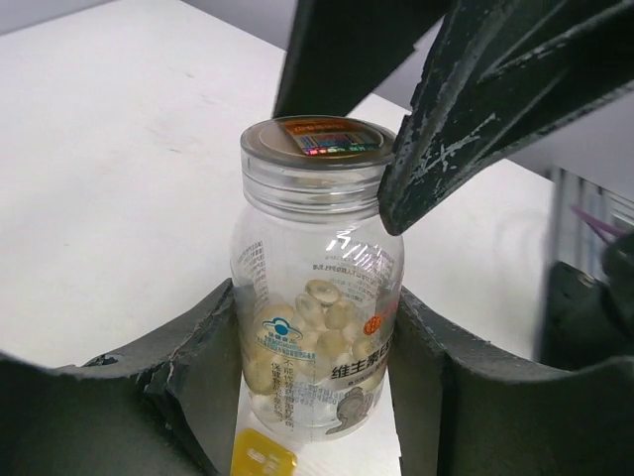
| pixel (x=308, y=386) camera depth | 109 mm. |
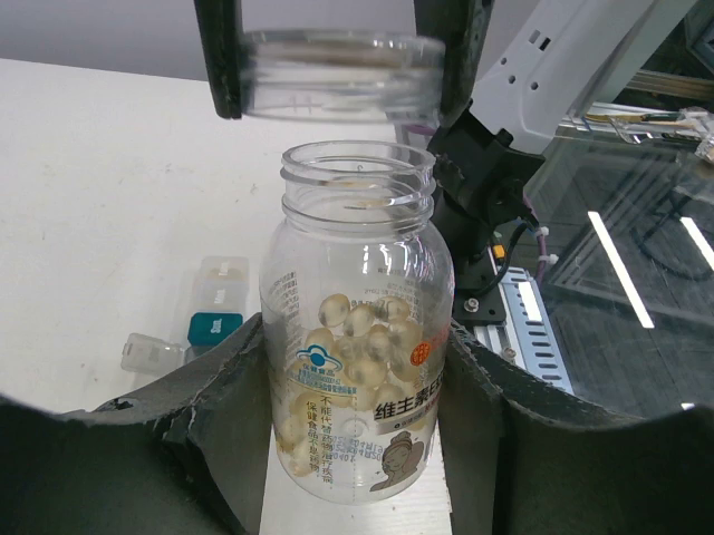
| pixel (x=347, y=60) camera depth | 69 mm. |
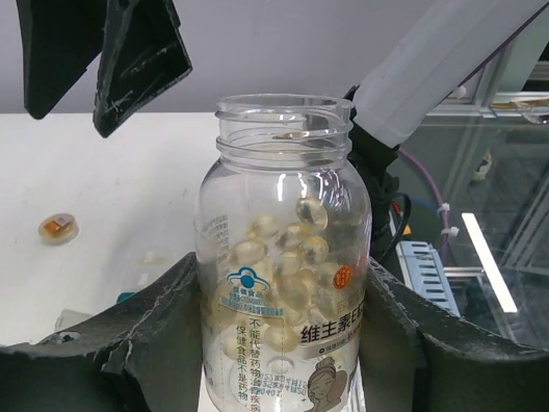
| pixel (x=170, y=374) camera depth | 95 mm. |
